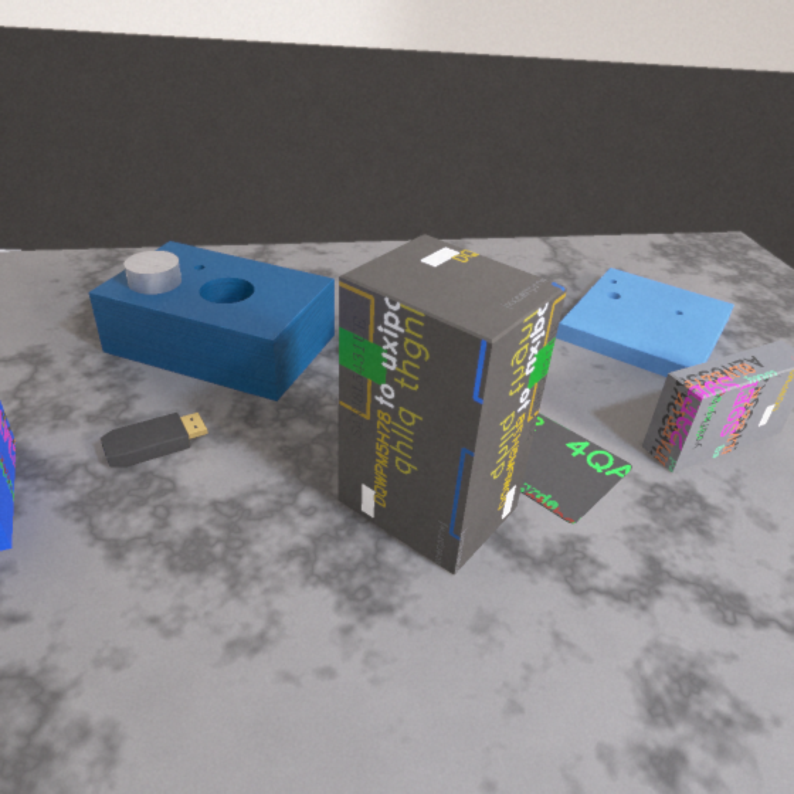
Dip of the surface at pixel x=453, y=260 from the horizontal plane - 0 deg
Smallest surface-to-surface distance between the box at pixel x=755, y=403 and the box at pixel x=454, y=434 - 3.2 inches
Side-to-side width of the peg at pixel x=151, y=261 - 1.1 inches
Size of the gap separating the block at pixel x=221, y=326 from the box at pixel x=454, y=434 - 2.8 inches
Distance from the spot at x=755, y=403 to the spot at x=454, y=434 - 6.8 inches
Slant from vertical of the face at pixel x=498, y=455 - 0 deg
